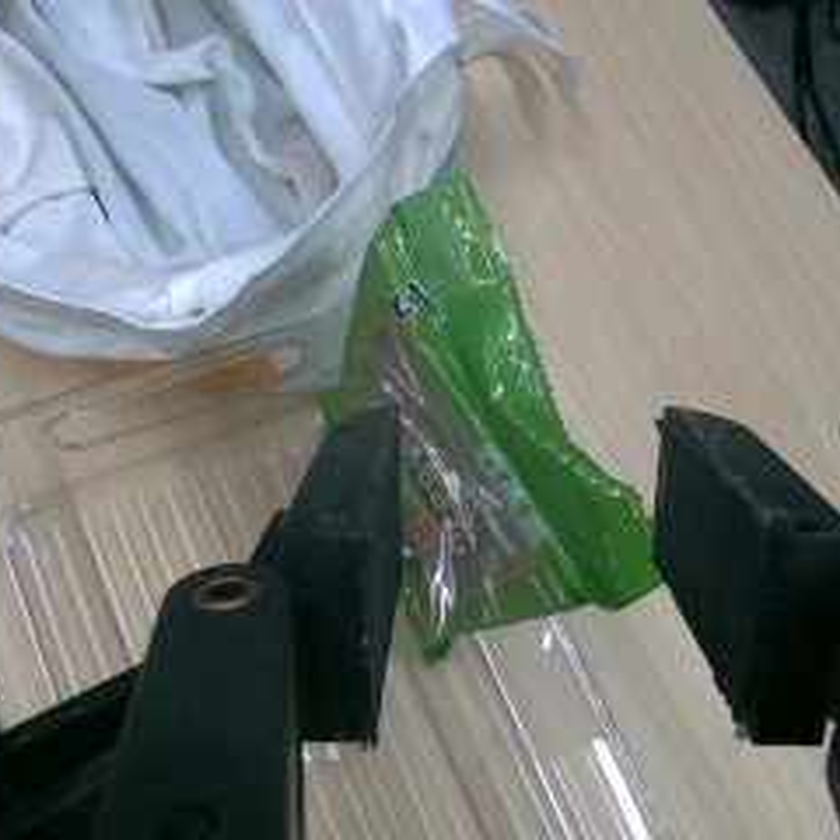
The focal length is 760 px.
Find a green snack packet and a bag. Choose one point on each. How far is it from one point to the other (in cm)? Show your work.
Green snack packet: pixel (523, 523), depth ~ 18.3 cm
Bag: pixel (117, 166), depth ~ 31.6 cm
Difference across the image ~ 20.6 cm
Depth difference = 31.6 - 18.3 = 13.3 cm
Distance = sqrt(difference across the image**2 + depth difference**2) = sqrt(20.6**2 + 13.3**2) = 24.5 cm
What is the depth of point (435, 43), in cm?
25.3
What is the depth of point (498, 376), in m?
0.186
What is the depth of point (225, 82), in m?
0.338
